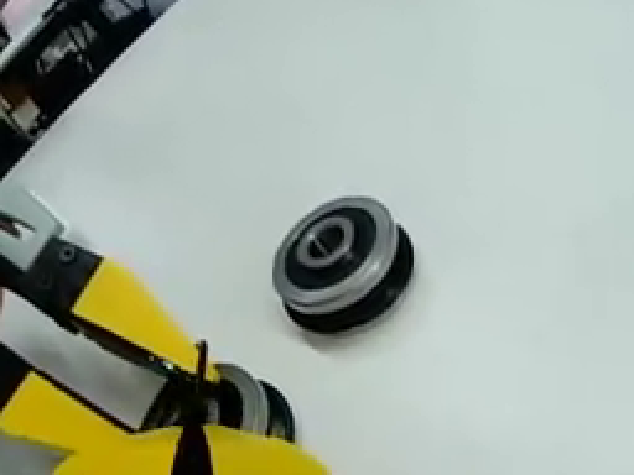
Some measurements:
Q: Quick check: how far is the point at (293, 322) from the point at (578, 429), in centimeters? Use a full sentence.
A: The distance separating the point at (293, 322) and the point at (578, 429) is roughly 9.9 cm.
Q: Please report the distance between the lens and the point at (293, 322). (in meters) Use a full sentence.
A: The point at (293, 322) sits 0.173 m from the camera.
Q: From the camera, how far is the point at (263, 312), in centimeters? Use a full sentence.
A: The camera is separated from the point at (263, 312) by 18.3 cm.
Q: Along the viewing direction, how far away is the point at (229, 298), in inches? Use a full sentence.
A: Seen from the camera, the point at (229, 298) lies at a depth of 7.8 in.
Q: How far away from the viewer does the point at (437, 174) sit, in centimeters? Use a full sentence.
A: The distance between the lens and the point at (437, 174) is 18.3 cm.
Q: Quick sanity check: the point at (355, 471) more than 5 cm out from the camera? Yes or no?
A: Yes.
